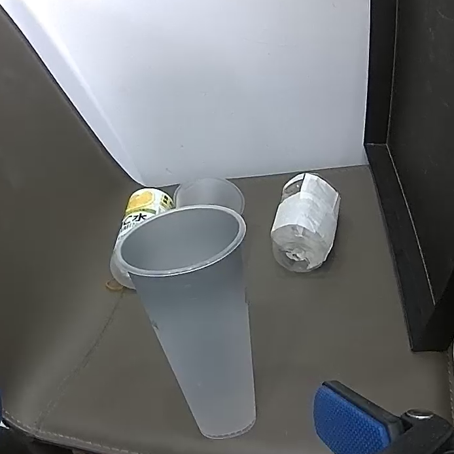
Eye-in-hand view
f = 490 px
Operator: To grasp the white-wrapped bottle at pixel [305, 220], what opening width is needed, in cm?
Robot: around 6.9cm
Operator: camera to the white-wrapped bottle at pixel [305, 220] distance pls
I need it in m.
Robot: around 0.478m
